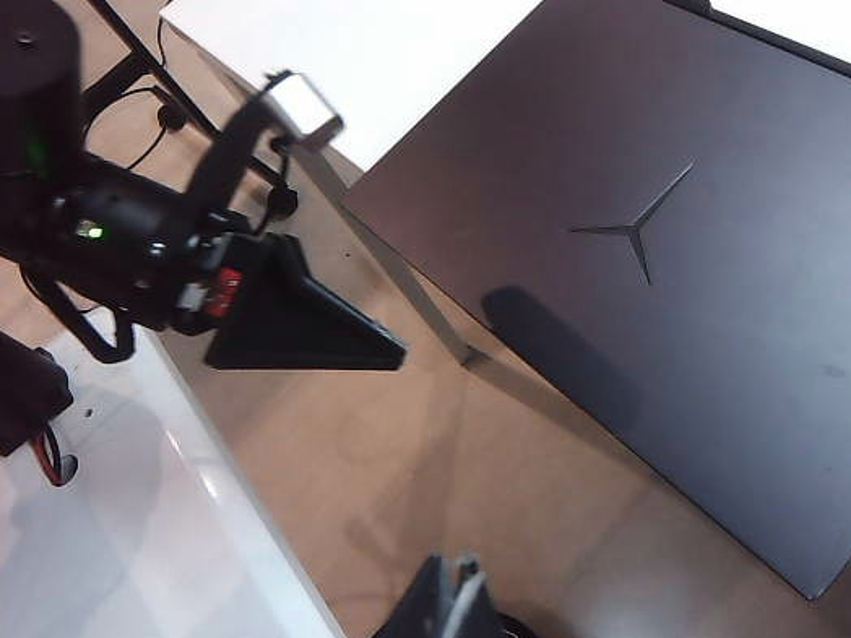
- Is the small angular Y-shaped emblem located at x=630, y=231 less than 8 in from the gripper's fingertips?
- no
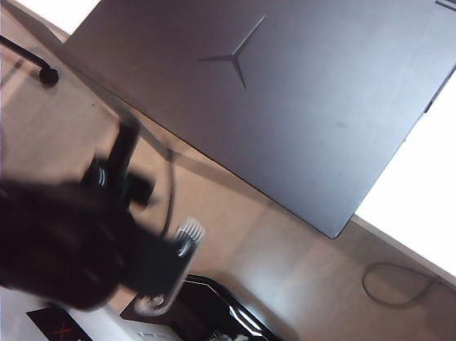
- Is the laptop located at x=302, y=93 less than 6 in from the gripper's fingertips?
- no
